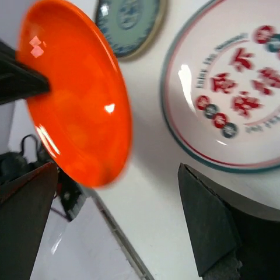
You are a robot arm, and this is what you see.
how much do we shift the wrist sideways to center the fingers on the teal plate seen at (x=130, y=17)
Right 1 cm.

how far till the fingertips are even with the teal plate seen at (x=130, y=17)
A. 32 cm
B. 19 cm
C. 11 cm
A. 32 cm

